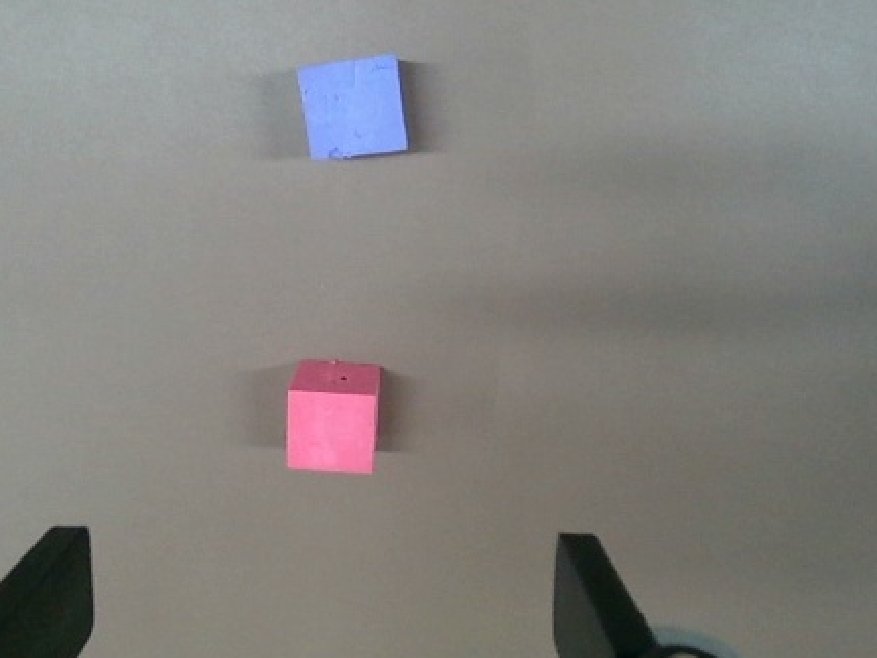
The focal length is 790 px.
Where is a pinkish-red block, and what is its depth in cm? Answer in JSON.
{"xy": [333, 395], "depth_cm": 53.6}
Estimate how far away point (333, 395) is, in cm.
53.6
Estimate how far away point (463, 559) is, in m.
0.624
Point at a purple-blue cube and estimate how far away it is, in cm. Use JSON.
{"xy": [352, 98], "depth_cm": 49.1}
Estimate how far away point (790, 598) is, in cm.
61.8
